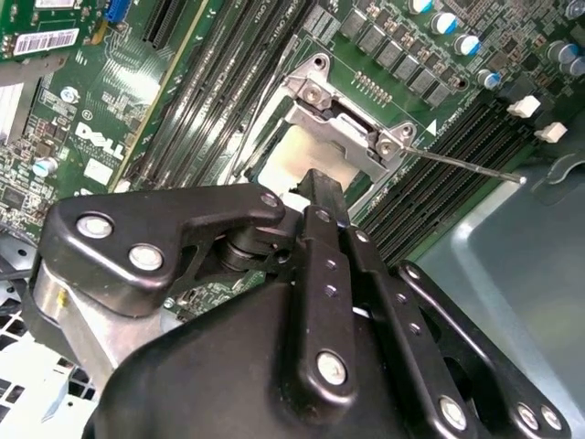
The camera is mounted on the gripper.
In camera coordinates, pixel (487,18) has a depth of 16 cm.
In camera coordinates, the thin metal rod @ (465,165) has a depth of 14 cm.
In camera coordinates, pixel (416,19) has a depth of 16 cm.
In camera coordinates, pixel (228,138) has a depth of 19 cm.
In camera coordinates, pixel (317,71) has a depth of 17 cm.
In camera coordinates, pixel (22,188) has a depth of 21 cm.
